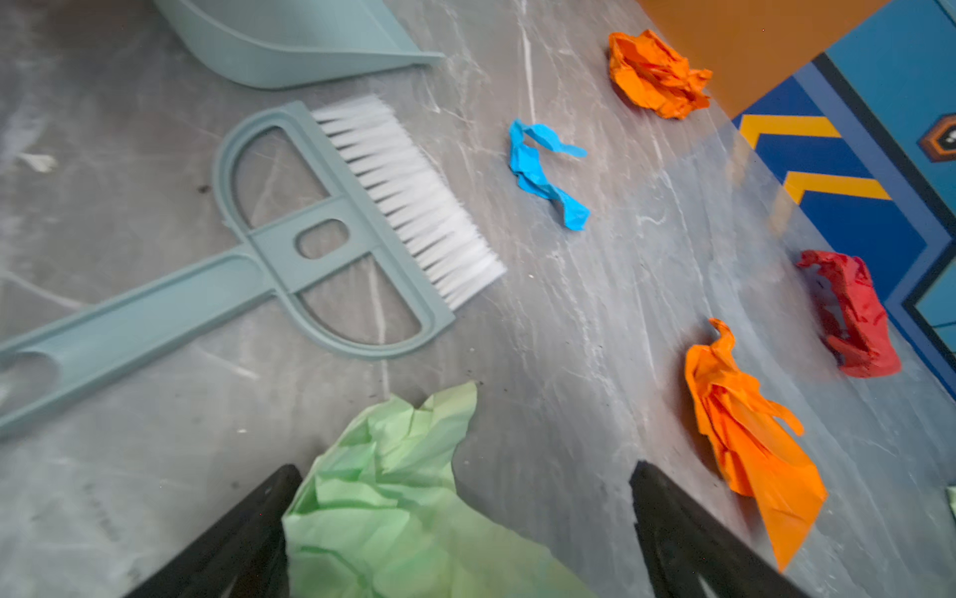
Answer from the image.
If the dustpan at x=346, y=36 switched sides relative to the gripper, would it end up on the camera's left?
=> No
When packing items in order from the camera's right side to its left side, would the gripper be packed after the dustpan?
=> No
